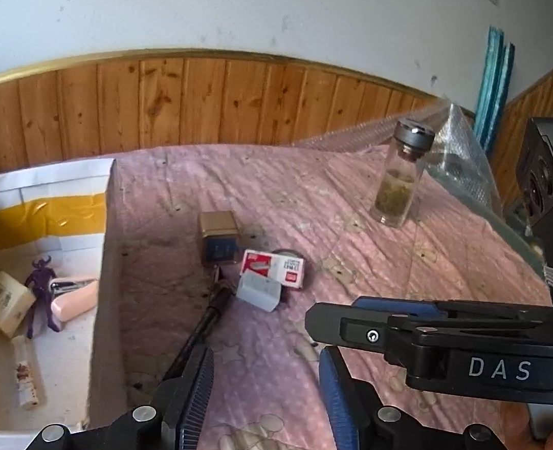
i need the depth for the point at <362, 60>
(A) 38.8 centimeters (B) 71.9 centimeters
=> B
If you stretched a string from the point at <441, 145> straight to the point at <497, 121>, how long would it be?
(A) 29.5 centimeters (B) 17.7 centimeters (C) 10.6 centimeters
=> A
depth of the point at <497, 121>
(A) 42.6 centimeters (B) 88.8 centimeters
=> B
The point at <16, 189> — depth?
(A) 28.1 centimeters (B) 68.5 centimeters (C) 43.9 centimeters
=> A
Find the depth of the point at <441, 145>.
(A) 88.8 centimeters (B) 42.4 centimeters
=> A
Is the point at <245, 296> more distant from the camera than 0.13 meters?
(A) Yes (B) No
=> A
